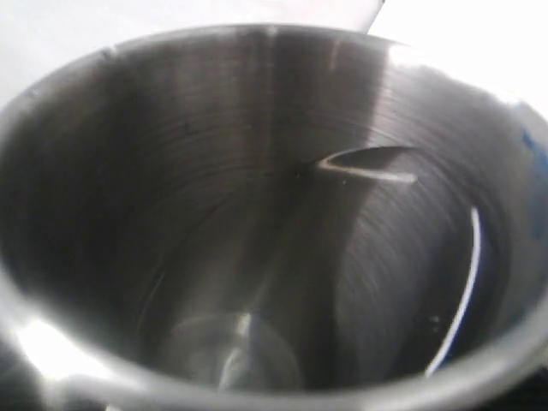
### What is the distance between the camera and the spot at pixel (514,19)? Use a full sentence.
From where the picture was taken, the spot at pixel (514,19) is about 41.6 cm away.

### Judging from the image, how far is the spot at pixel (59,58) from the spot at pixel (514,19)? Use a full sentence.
The actual distance between the spot at pixel (59,58) and the spot at pixel (514,19) is close to 42.3 cm.

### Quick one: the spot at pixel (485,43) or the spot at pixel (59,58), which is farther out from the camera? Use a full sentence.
Measured from the camera, the farther of the spot at pixel (59,58) and the spot at pixel (485,43) is the spot at pixel (485,43).

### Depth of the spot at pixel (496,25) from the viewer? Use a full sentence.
Along the camera's viewing axis, the spot at pixel (496,25) is 42.9 cm out.

